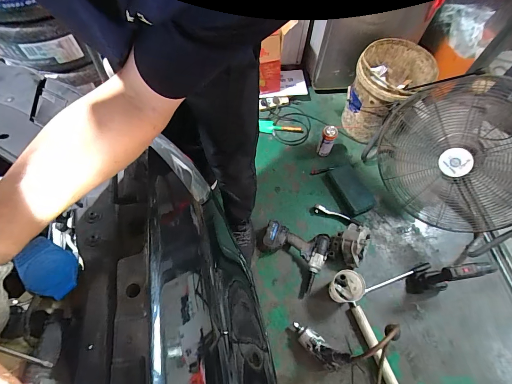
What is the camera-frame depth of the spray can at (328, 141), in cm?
133.7
